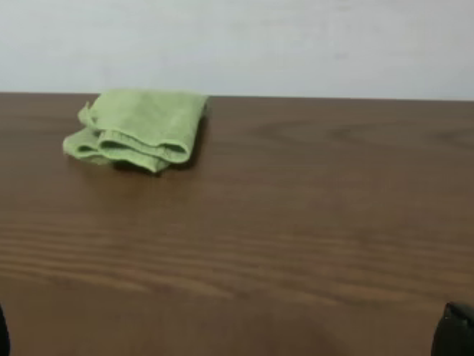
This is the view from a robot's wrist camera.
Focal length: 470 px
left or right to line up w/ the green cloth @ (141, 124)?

Left.

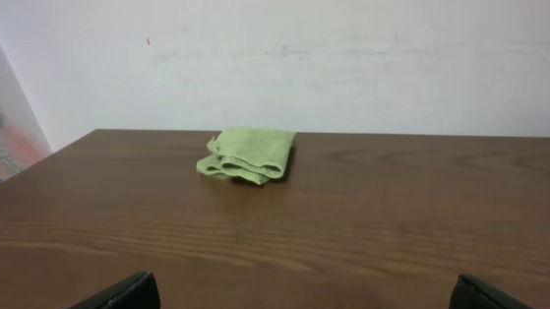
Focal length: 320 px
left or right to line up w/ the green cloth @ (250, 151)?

Left.

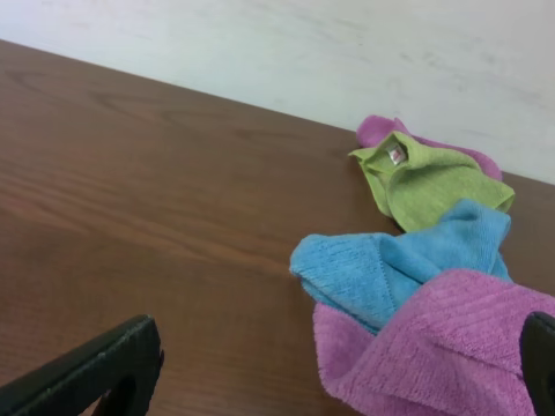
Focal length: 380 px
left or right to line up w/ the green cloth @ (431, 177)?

Right.

